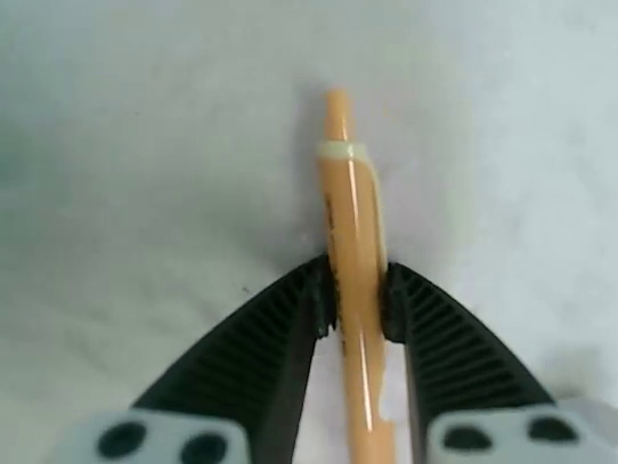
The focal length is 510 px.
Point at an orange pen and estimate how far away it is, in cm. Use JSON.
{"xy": [348, 202], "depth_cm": 13.4}
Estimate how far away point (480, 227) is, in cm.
15.0
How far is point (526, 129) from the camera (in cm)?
14.3
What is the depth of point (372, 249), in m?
0.13
